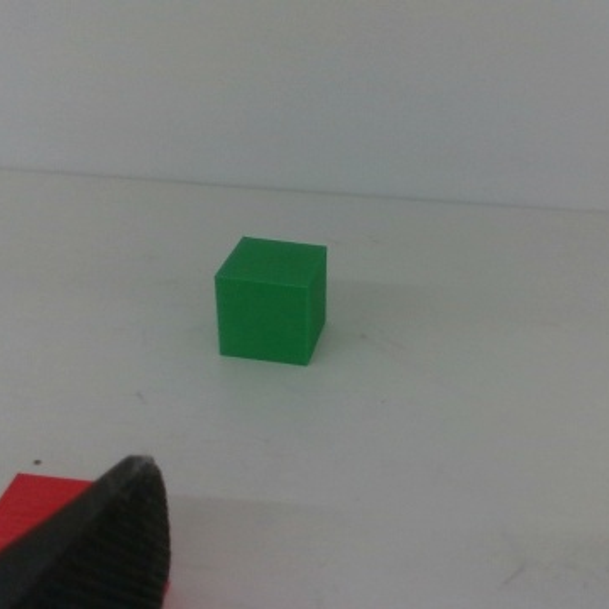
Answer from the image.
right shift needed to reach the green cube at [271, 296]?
No
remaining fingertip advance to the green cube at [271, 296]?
27.1 cm
